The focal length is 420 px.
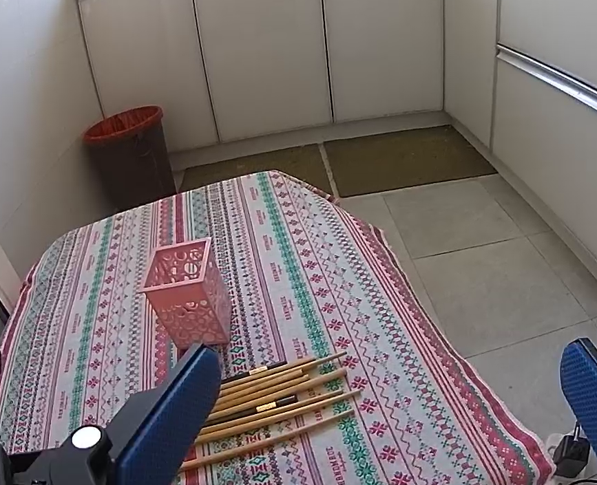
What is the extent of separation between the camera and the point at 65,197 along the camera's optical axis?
41.00 inches

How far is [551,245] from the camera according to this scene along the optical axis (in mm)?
869

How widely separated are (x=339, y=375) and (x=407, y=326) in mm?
95

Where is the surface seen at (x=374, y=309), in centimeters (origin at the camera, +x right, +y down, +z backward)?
(8.7, 7.8, -48.2)

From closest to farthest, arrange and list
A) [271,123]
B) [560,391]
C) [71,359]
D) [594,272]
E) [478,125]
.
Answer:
1. [71,359]
2. [560,391]
3. [594,272]
4. [478,125]
5. [271,123]

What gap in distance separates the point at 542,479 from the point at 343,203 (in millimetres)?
933

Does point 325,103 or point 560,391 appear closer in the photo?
point 560,391

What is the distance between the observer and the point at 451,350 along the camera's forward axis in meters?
0.443

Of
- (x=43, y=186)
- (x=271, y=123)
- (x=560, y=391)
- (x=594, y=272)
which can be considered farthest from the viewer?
(x=271, y=123)

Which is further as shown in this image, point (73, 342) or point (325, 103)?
point (325, 103)

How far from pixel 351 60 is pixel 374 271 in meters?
0.986

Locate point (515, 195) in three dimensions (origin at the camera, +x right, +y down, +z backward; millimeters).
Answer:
(593, -130, -1056)

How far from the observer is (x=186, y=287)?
16.80 inches

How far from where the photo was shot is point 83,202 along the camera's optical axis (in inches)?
45.28

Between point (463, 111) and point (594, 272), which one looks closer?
point (594, 272)

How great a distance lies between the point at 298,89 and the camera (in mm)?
1344

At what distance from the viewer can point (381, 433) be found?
0.356 meters

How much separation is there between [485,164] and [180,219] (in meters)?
0.944

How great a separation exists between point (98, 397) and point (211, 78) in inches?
43.64

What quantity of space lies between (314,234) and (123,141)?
30.06 inches

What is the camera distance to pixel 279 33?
1.223 m

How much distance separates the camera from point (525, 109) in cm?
85.6

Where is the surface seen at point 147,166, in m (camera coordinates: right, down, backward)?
(-0.457, -0.216, -1.194)
